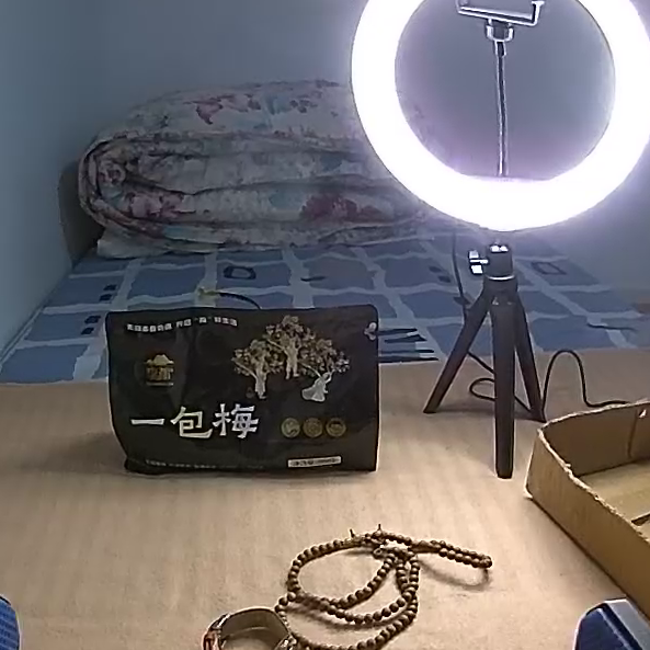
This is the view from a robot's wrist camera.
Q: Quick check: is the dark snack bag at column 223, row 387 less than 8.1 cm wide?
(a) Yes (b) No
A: b
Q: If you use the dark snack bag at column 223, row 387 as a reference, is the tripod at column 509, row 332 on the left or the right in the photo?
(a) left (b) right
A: b
